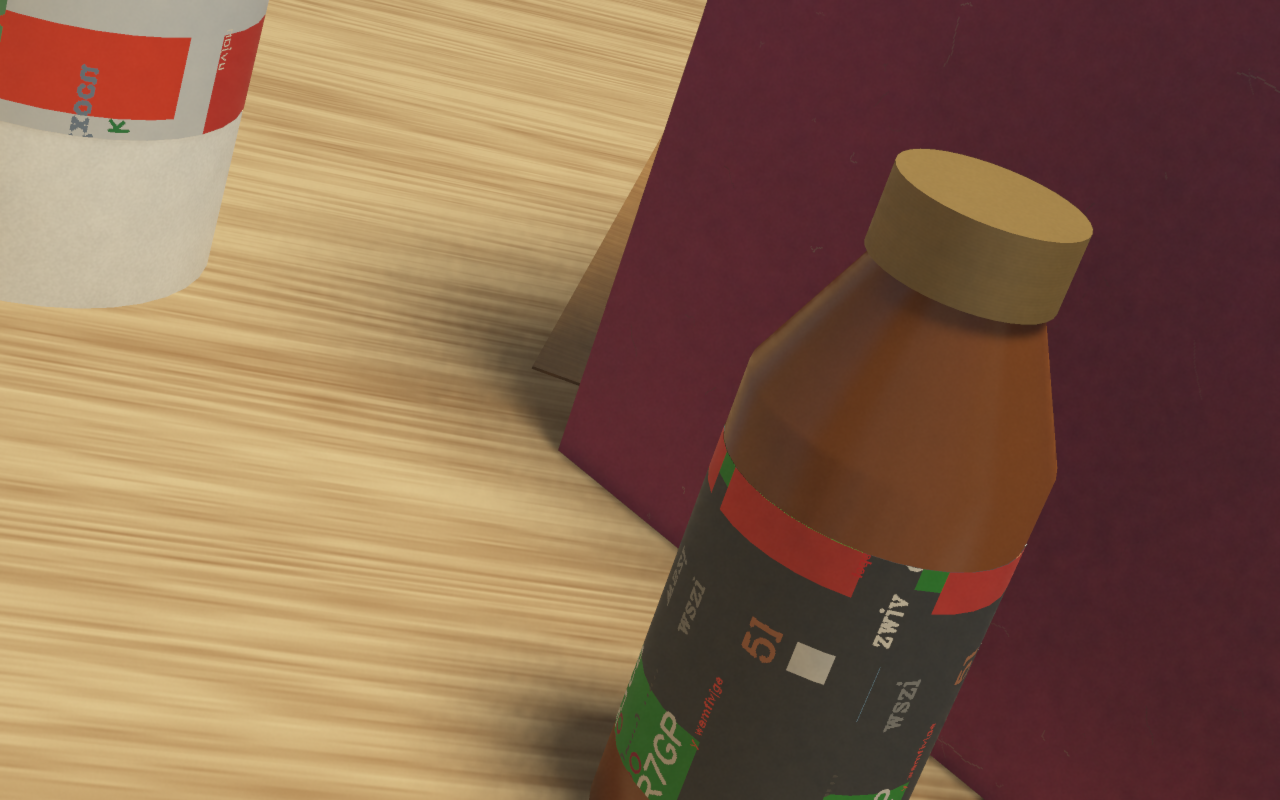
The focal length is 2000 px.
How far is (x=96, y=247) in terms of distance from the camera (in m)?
0.43

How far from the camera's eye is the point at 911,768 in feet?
1.02

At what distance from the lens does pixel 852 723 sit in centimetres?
29.9

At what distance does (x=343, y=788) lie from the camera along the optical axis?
1.046 feet

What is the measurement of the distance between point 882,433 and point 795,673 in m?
0.04

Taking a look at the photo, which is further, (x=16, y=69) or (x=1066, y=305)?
(x=16, y=69)

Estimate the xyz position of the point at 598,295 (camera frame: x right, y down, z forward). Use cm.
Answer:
(-1.1, -2.7, 52.2)

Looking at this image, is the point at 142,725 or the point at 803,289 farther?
the point at 803,289

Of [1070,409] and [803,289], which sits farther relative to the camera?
[803,289]

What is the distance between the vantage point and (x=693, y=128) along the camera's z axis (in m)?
0.40

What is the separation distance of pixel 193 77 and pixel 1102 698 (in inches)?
8.77

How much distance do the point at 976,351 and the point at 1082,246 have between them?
21 millimetres

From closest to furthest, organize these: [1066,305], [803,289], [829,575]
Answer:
1. [829,575]
2. [1066,305]
3. [803,289]

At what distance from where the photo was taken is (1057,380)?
1.146 ft

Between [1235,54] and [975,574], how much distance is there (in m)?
0.10

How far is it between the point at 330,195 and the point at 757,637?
0.876 ft

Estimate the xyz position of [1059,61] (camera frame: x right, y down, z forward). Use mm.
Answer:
(72, -58, 342)

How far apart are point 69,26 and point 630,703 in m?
0.18

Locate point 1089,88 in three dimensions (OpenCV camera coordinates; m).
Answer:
(0.076, -0.053, 0.338)

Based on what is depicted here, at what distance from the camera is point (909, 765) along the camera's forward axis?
0.31 m

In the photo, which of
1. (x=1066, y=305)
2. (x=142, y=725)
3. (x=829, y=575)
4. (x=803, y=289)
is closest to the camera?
(x=829, y=575)

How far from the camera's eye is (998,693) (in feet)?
1.20

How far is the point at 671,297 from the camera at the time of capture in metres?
0.41
